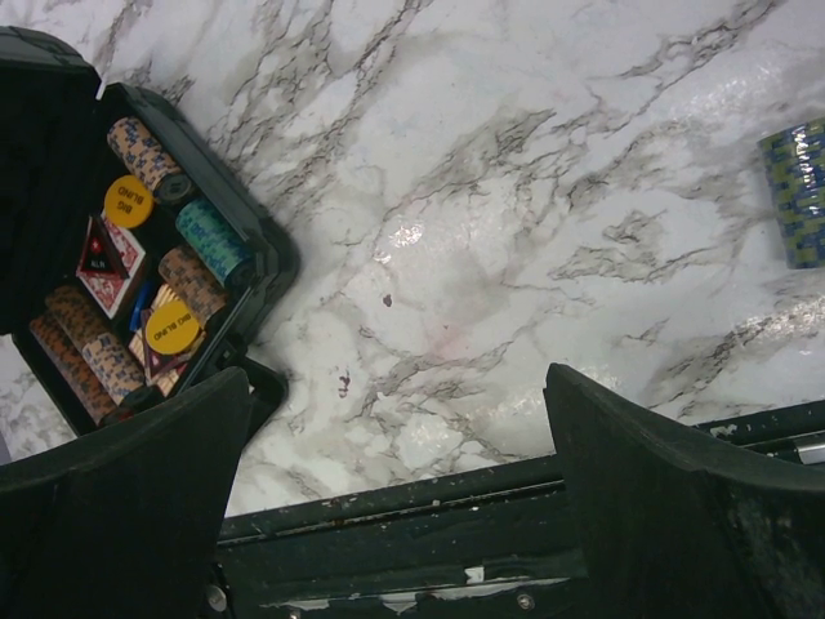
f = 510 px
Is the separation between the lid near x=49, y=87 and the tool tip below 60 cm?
Yes
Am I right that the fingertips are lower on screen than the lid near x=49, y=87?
Yes.
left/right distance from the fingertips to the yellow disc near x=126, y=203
25.5 cm left to line up with the yellow disc near x=126, y=203.
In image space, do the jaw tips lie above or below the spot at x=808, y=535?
The jaw tips appear above the spot at x=808, y=535 in the frame.
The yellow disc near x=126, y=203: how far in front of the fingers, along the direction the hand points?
29.0 cm along the approach axis.
